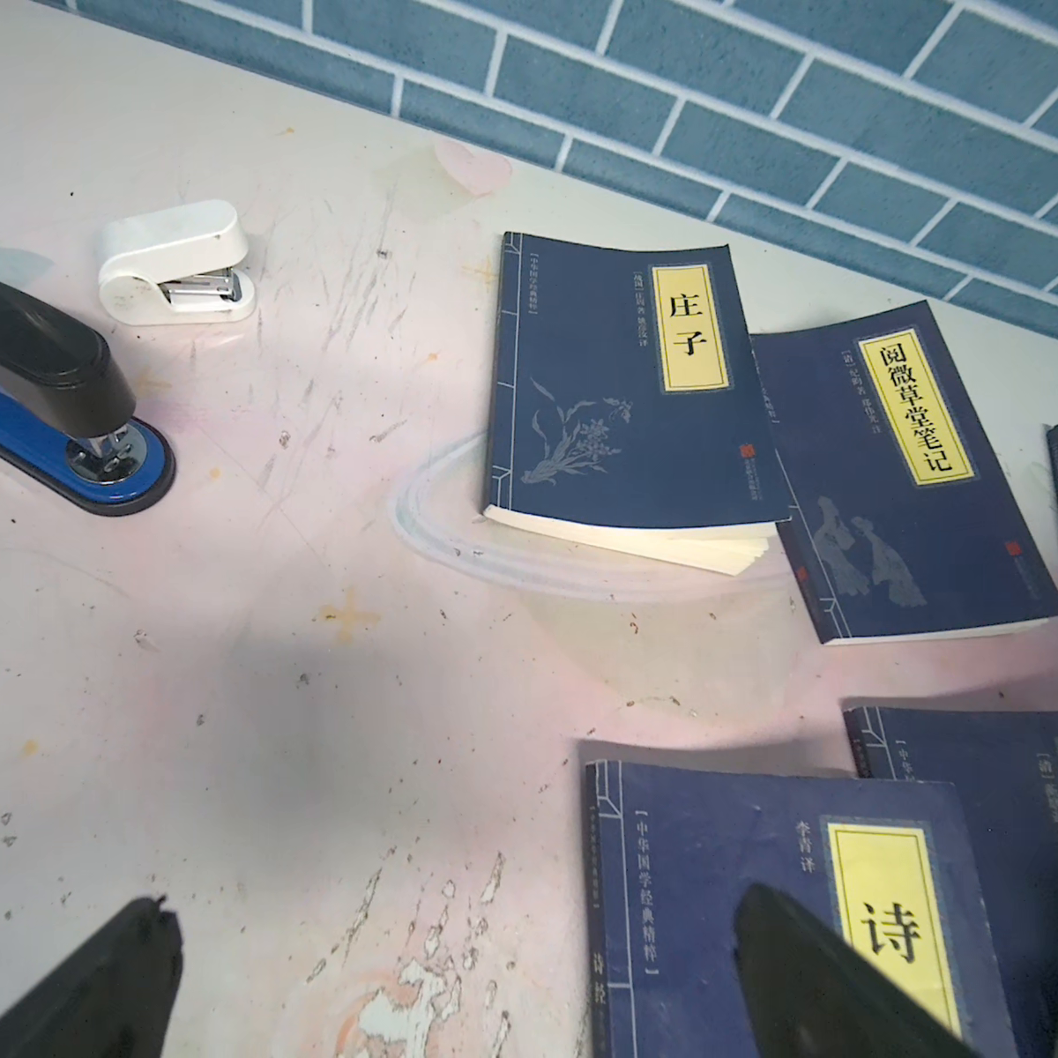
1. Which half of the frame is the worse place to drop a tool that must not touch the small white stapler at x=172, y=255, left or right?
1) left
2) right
1
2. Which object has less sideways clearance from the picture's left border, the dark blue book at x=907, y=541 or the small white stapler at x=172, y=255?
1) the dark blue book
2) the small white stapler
2
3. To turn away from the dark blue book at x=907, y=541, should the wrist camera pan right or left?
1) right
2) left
2
